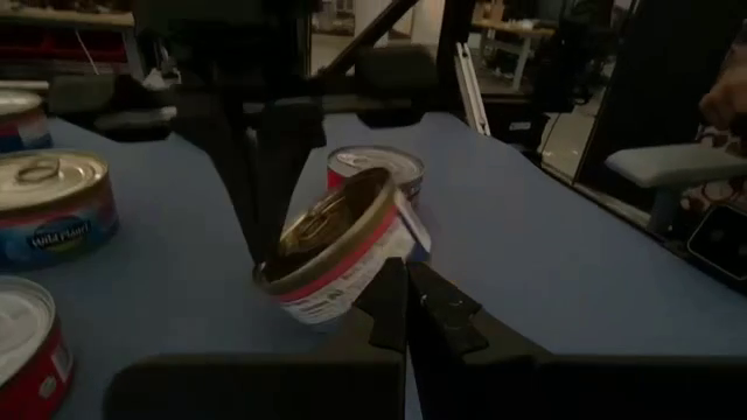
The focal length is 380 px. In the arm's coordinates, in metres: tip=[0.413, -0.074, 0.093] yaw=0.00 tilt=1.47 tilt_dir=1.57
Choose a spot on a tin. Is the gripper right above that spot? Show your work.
Tin: at (58, 211)
Going straight down, the gripper lands: below the image
Offset right in the image ≈ -0.191 m
Offset up in the image ≈ 0.103 m
Image right, in the arm's axes = (cos(yaw), sin(yaw)) = (cos(0.00), sin(0.00)) = (1.000, 0.000)
Image up, in the arm's axes = (-sin(yaw), cos(yaw)) = (0.000, 1.000)
Move = offset right * image right + offset up * image up = -0.191 * (1.000, 0.000) + 0.103 * (0.000, 1.000) = (-0.191, 0.103) m
New position = tip + move = (0.413, -0.074) + (-0.191, 0.103) = (0.222, 0.029) m
Length of the move = sqrt((-0.191)^2 + 0.103^2) = 0.217 m
Lined up (within 0.02 m)? 0.217 >= 0.02, so no
